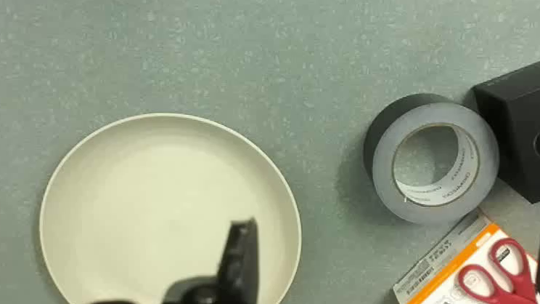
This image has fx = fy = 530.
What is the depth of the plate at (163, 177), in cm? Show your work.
Real span ≈ 24.9 cm
Edges: (41, 212), (298, 214)
Span in the image = √((298 − 41)² + (214 − 212)²) = 257 px
Depth = focal length × real span ÷ span in the image = 530 × 24.9 ÷ 257 = 51.4 cm
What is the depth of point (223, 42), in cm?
49.9
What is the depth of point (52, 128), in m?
0.518
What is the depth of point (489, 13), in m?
0.498
